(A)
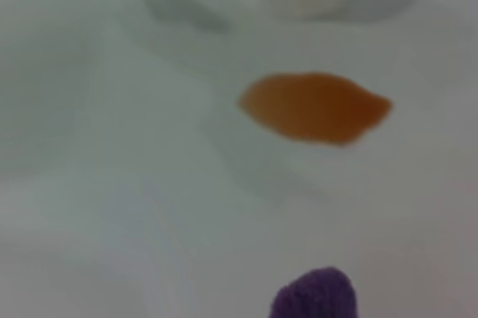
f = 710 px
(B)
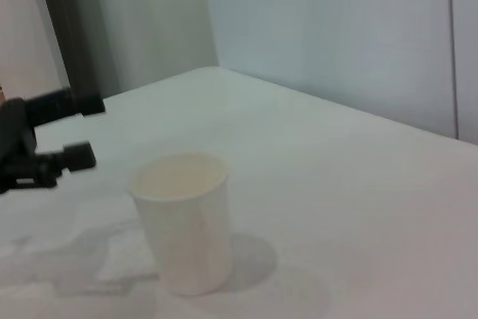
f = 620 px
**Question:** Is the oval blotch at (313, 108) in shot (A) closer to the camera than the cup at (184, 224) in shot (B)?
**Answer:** Yes.

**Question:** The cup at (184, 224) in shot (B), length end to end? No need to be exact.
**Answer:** About 97 mm.

